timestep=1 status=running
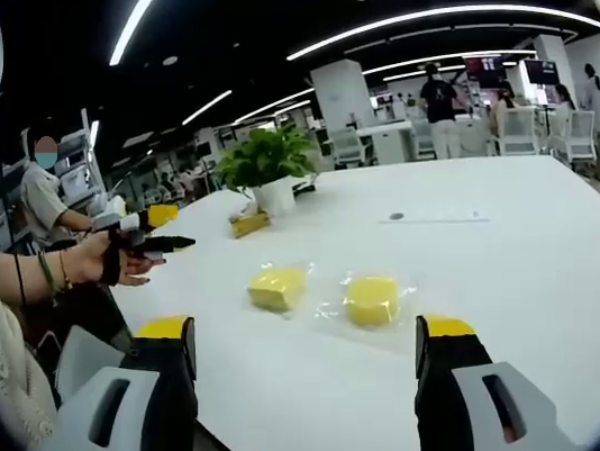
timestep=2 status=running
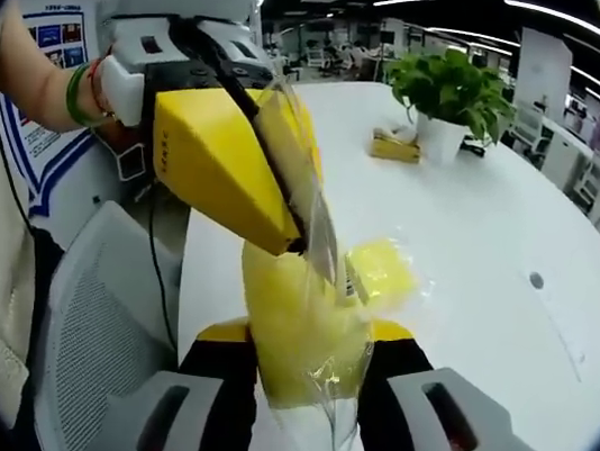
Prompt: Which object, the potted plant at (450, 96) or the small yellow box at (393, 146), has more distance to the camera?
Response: The small yellow box is farther.

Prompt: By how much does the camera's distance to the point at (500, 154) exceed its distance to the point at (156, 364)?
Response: Roughly 0.418 metres.

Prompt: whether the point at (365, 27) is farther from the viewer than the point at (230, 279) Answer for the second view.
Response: yes

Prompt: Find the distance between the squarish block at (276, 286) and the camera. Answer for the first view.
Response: It's about 0.409 metres away.

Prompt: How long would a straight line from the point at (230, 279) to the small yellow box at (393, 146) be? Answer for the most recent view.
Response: Somewhere around 0.499 metres.

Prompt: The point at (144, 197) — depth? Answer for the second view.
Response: The depth is 1.794 metres.

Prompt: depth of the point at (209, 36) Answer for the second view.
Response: 0.077 metres or so.

